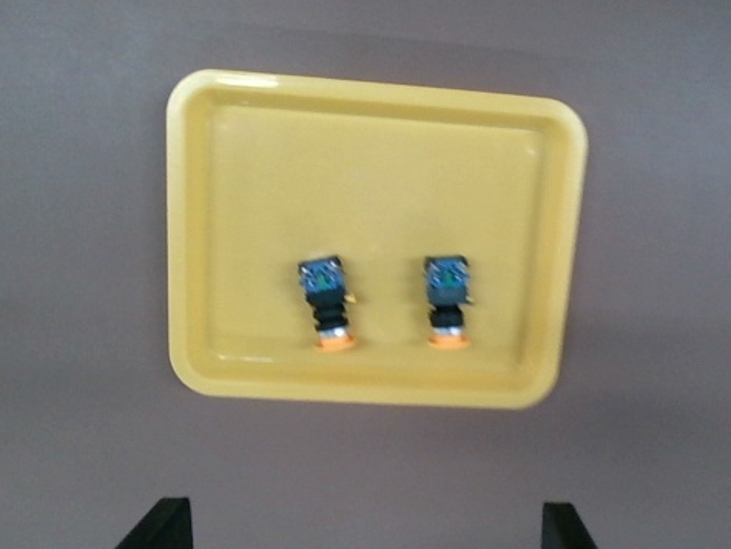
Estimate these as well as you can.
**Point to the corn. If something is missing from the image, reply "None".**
None

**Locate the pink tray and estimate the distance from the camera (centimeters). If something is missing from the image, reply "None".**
None

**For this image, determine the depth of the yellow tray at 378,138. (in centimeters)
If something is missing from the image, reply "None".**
~50.4 cm

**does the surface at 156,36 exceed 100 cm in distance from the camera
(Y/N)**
N

